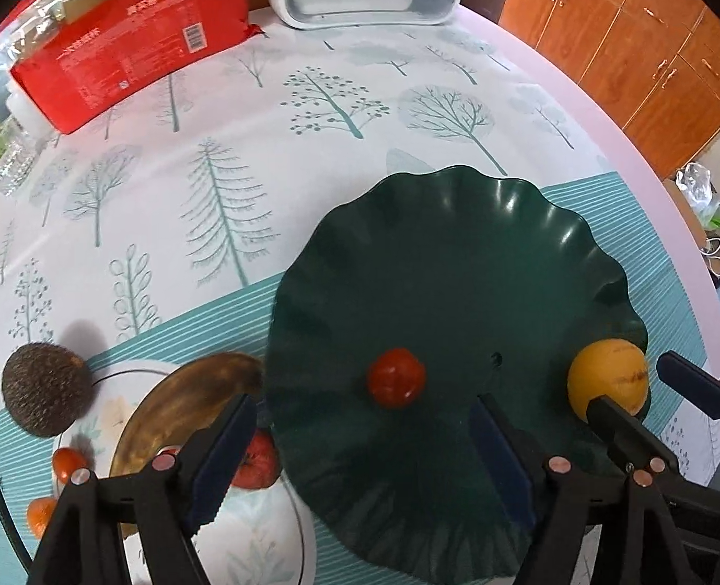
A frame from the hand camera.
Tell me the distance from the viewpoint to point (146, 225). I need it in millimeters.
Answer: roughly 196 mm
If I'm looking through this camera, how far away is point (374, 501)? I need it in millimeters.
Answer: roughly 129 mm
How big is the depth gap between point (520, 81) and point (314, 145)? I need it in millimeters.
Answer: roughly 67 mm
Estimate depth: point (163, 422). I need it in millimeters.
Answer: roughly 122 mm
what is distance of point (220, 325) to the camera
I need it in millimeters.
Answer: roughly 173 mm
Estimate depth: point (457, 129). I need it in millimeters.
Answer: roughly 242 mm
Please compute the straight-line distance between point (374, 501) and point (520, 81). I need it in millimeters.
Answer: roughly 435 mm
